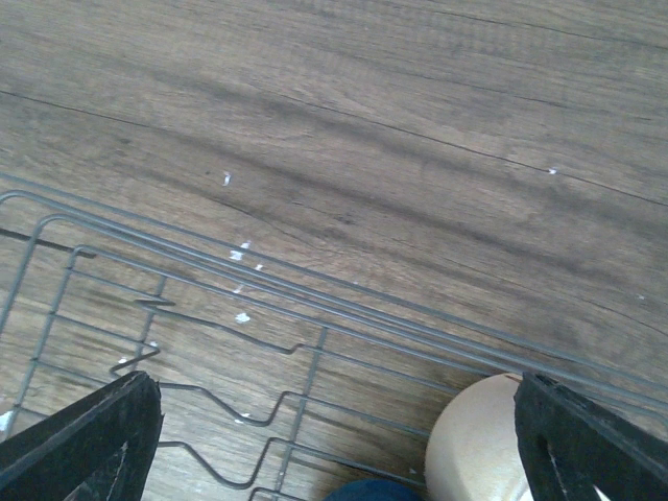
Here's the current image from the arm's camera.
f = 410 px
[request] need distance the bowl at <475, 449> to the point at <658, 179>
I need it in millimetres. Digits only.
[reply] 232
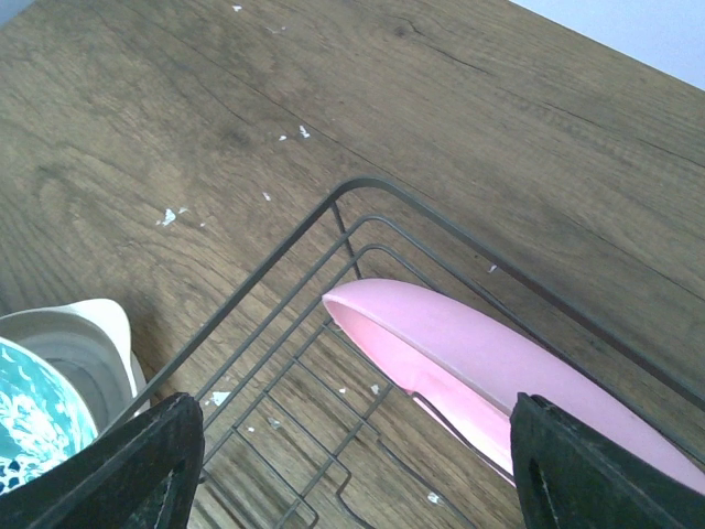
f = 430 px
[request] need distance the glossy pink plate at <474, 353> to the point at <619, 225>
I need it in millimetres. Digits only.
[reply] 278
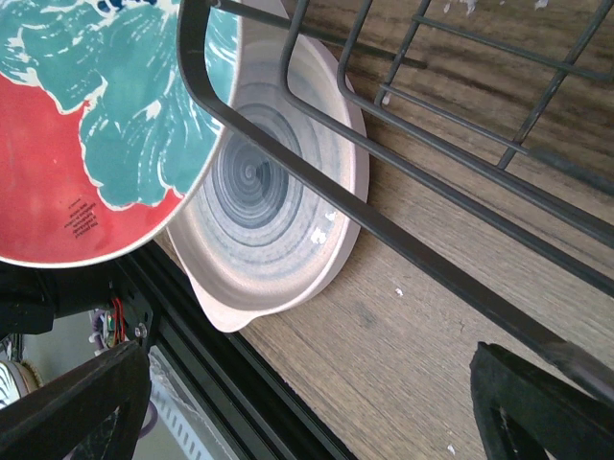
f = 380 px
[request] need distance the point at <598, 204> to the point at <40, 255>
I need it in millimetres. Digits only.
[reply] 251
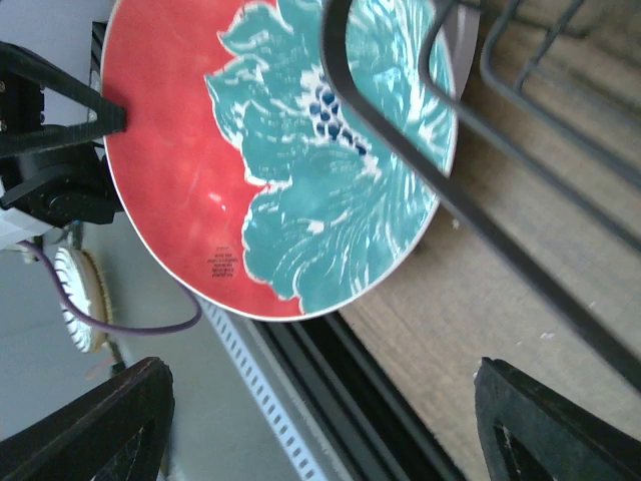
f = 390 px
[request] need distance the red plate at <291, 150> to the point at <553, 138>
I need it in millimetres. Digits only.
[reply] 130
